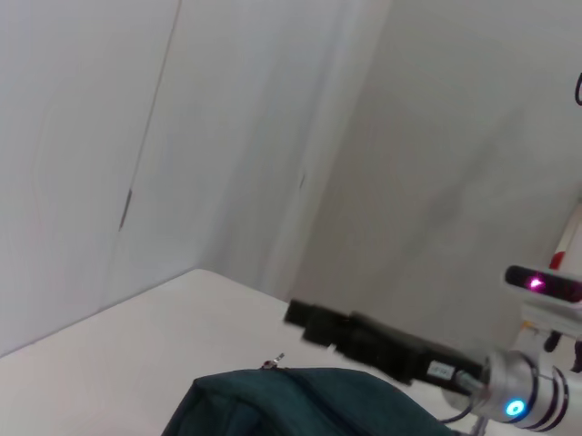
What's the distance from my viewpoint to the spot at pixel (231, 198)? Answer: 86 centimetres
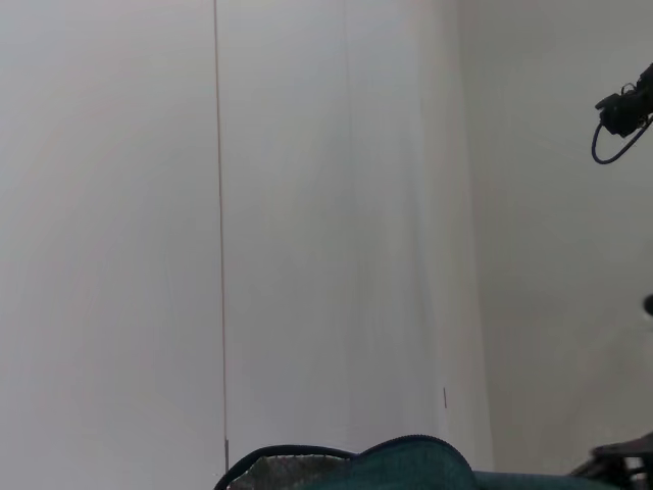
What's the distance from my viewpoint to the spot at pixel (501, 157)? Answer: 161 centimetres
